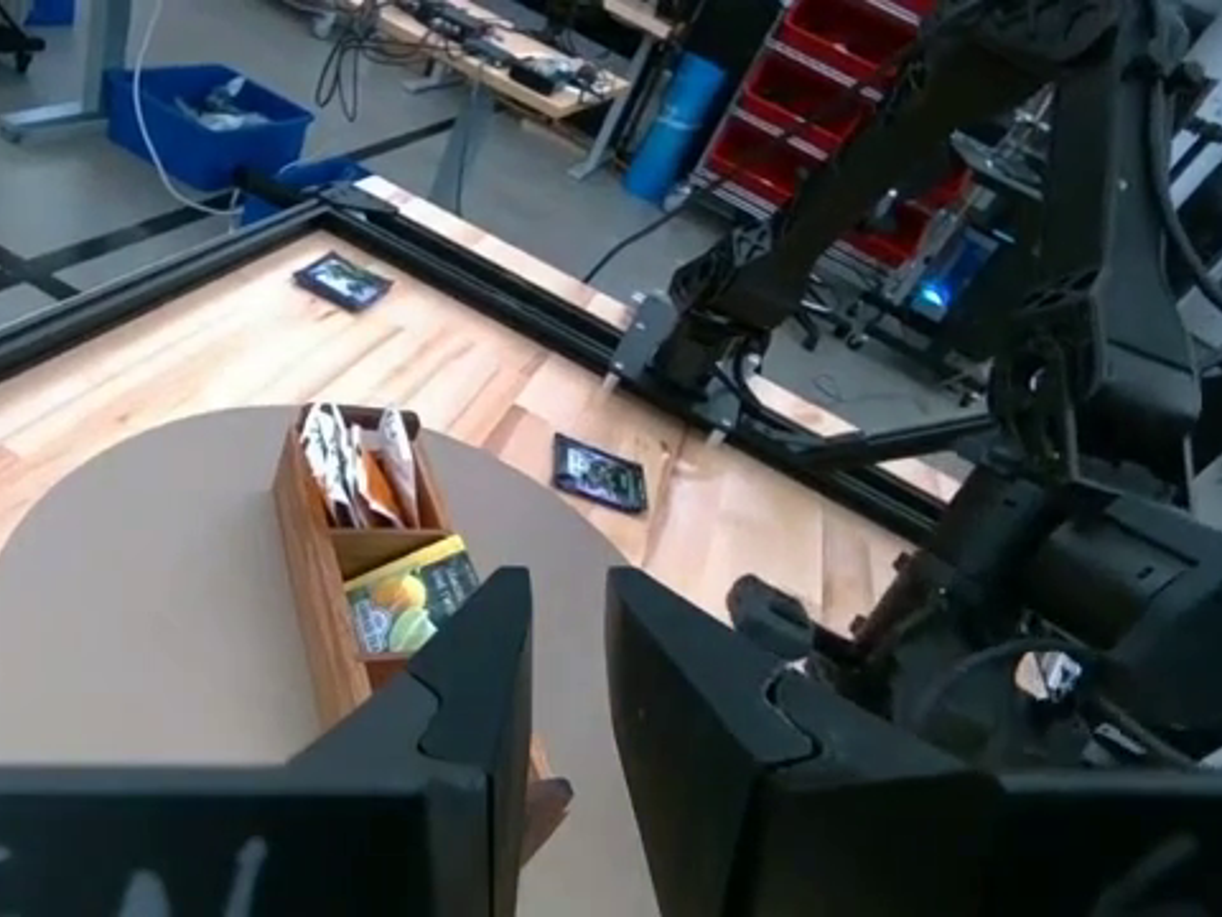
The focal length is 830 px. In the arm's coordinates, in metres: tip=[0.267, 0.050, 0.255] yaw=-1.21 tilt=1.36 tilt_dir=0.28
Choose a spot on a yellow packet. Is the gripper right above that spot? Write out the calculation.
Yellow packet: pixel (406, 599)
Going straight down, the gripper lands: below the picture
Error right in the picture ~ 0.023 m
Error up in the picture ~ 0.224 m
Picture right, in the arm's axes = (cos(yaw), sin(yaw)) = (cos(-1.21), sin(-1.21)) = (0.353, -0.936)
Picture up, in the arm's axes = (-sin(yaw), cos(yaw)) = (0.936, 0.353)
Move = error right * picture right + error up * picture up = 0.023 * (0.353, -0.936) + 0.224 * (0.936, 0.353) = (0.218, 0.058) m
Target = tip + move = (0.267, 0.050) + (0.218, 0.058) = (0.485, 0.108) m
Length of the move = sqrt(0.218**2 + 0.058**2) = 0.226 m
Lined up (within 0.02 m)? 0.226 >= 0.02, so no
